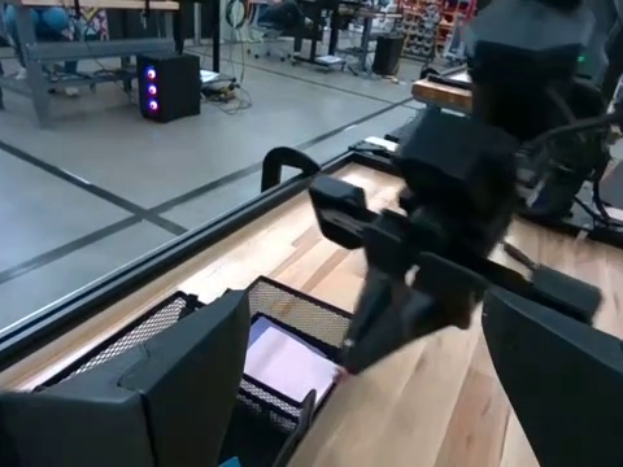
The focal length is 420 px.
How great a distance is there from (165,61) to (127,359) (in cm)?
378.0

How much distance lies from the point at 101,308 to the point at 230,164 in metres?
2.642

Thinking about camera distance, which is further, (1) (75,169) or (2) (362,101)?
(2) (362,101)

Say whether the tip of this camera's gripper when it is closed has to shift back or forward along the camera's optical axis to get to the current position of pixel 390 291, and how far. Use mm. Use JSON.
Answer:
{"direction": "forward", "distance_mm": 139}

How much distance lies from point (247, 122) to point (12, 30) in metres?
1.794

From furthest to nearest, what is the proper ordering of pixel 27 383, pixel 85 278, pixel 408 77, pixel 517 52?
1. pixel 408 77
2. pixel 85 278
3. pixel 27 383
4. pixel 517 52

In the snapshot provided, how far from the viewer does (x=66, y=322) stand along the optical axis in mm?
387

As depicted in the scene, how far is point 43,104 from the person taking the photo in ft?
10.359

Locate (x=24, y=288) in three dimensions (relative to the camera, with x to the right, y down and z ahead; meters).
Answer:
(-1.129, 0.217, 1.705)

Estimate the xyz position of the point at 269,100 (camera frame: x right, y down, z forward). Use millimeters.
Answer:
(-436, -1396, 4454)

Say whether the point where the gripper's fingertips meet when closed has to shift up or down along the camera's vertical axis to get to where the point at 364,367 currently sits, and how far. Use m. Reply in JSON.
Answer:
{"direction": "down", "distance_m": 0.058}

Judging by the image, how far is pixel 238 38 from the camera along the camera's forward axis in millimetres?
5375

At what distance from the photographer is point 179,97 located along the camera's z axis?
11.940 ft

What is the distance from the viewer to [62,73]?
11.504 feet

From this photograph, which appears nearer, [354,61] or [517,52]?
[517,52]

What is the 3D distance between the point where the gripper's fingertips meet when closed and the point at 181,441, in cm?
5.6

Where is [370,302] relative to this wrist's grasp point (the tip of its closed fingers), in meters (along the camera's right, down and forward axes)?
(0.019, 0.021, 0.137)

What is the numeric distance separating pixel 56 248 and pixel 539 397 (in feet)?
7.282

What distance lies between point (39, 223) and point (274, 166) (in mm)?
1862

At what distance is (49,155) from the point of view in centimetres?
278.6

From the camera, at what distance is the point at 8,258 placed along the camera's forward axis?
6.091 feet

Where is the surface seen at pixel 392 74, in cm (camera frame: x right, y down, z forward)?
(108.2, -211.0, 553.2)

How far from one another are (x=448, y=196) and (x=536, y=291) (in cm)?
7.0

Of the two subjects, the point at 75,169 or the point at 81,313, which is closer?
the point at 81,313

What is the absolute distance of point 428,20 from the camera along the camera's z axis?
5005mm

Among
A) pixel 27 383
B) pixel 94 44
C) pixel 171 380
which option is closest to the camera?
pixel 171 380

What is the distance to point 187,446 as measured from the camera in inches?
2.79
